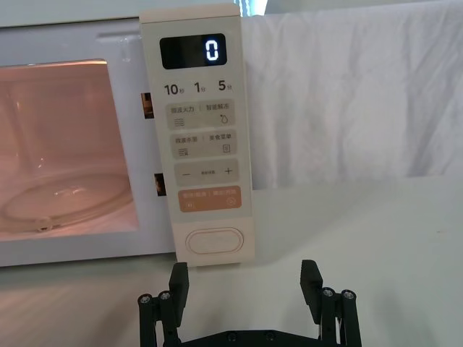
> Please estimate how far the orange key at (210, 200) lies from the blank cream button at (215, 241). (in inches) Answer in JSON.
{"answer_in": 1.7}
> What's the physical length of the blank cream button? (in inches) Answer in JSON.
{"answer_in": 2.3}
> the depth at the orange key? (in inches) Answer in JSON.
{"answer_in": 10.6}
